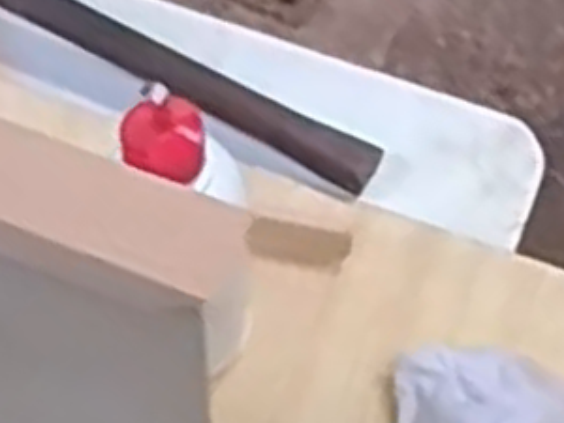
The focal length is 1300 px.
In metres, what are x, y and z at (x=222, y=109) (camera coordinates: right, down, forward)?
(-0.034, -0.059, 0.758)

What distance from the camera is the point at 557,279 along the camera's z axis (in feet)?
2.365

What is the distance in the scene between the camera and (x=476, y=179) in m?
0.758

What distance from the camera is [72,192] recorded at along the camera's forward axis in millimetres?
262

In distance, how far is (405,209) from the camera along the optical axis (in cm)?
75.2

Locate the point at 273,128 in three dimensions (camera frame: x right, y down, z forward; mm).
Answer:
(-5, -48, 756)

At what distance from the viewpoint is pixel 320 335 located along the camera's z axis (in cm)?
70.1

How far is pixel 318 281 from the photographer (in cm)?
71.6

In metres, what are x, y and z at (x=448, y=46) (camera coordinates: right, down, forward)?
(0.175, -0.173, 1.359)

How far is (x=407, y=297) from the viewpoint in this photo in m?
0.704

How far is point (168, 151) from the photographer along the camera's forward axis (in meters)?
0.538

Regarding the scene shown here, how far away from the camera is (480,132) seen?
0.774m
